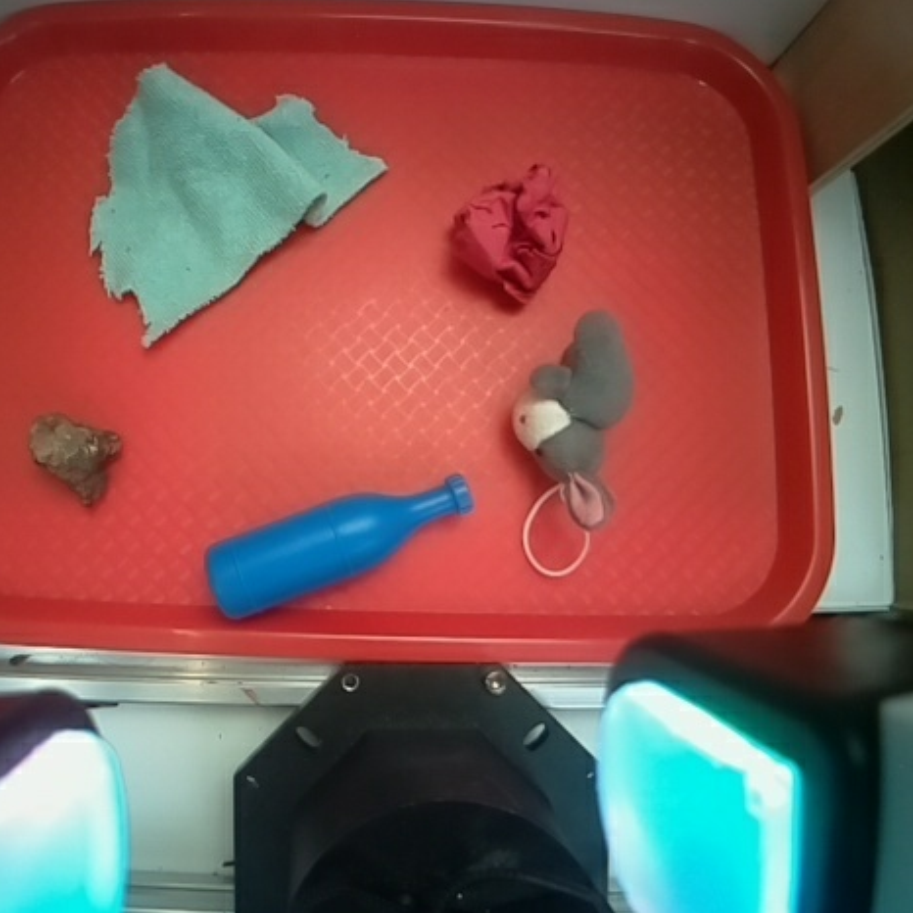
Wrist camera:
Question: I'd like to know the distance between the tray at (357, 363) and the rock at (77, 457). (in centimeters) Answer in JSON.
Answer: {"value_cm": 12.2}

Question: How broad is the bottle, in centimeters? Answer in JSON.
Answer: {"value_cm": 3.0}

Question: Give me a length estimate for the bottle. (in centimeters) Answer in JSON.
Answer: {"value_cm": 10.9}

